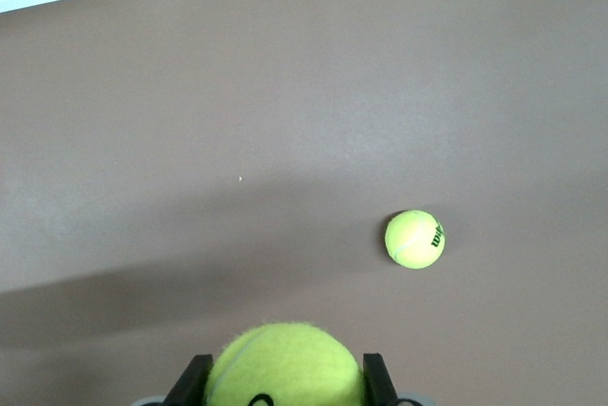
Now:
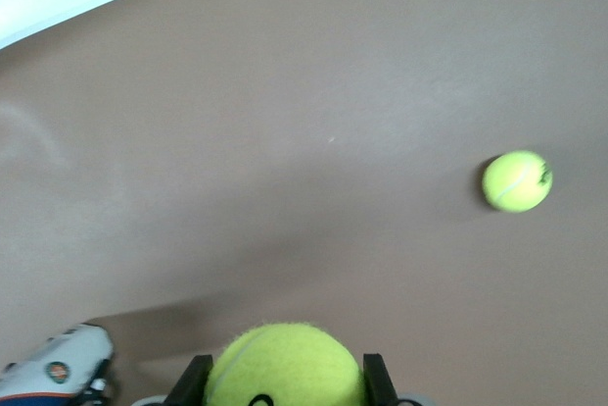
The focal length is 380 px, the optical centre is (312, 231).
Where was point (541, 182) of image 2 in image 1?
[435, 244]
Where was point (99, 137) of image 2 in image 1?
out of view
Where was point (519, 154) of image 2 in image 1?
[418, 213]
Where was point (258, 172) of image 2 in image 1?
[164, 201]
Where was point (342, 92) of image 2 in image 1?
[255, 132]
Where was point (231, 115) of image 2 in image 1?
[140, 141]
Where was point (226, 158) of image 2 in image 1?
[131, 184]
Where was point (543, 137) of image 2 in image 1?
[445, 198]
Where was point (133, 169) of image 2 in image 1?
[29, 184]
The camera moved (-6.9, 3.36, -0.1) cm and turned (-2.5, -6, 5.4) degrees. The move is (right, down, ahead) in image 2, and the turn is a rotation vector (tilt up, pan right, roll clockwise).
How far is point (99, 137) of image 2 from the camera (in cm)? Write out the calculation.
In image 1: out of view, so can't triangulate
Depth: about 49.4 cm
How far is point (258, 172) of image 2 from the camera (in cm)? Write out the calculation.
In image 1: (164, 201)
Lens distortion: small
Corrected for the turn = (164, 201) rotated by (2.5, 6, -5.4) degrees = (205, 197)
Parallax in x = 205 - 258 = -53 px
Pixels from centre = 205 - 312 = -107 px
Depth = (focal length * move right - pixels from centre * move ahead) / parallax = (380 * (-6.9) - (-107) * (-0.1)) / (-53) = (-2622 - 10.7) / (-53) = -2632.7 / (-53) = 49.7 cm
